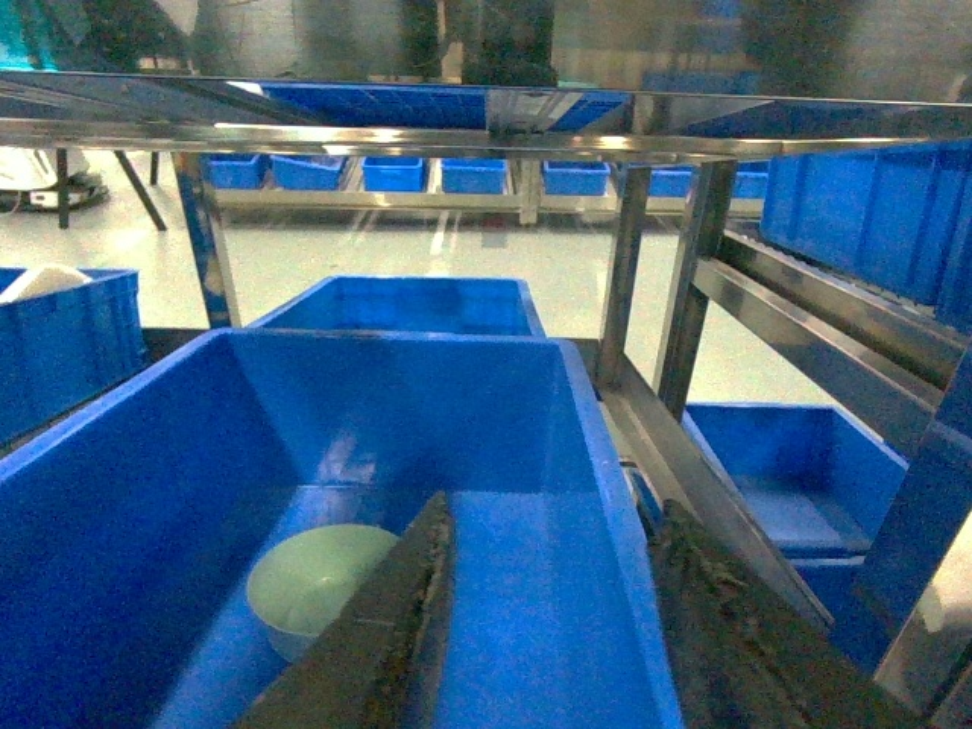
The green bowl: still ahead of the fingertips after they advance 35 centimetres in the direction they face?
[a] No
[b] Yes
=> [a]
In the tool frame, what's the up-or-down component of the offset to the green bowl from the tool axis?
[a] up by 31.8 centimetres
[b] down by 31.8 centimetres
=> [b]
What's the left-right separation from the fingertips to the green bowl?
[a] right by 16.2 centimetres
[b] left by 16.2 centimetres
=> [b]
